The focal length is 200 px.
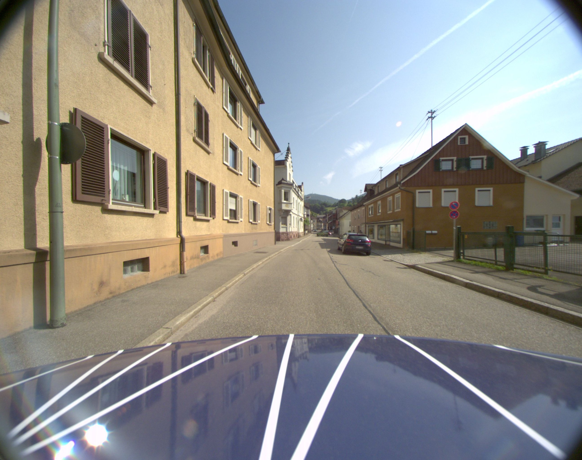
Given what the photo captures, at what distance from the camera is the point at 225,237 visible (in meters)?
10.5

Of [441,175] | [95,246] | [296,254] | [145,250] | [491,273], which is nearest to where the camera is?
[95,246]

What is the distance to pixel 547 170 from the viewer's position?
23584mm

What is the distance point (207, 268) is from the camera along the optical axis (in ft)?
26.6

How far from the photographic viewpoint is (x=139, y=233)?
16.0 feet

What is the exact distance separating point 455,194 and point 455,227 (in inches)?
102

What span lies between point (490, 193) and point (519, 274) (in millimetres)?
12403

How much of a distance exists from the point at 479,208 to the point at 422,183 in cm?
460

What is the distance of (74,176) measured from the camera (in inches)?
134

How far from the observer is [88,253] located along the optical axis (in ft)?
12.0

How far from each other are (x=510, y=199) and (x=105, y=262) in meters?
23.6

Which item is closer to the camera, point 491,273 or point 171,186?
point 171,186

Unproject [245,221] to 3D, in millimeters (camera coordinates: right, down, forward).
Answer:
(-3037, -678, 13350)

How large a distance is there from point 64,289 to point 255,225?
12.1 meters

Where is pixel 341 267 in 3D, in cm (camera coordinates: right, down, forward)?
(216, 155, 898)

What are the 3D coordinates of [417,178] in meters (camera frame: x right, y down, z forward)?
(9.96, -4.31, 16.27)

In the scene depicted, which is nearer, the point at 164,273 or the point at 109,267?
the point at 109,267

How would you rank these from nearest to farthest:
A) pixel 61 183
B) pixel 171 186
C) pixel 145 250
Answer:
pixel 61 183
pixel 145 250
pixel 171 186

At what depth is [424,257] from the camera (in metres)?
12.2

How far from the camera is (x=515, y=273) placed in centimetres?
727

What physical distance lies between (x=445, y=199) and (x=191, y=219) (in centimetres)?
1812

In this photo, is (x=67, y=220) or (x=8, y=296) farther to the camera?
(x=67, y=220)

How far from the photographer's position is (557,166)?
2354cm
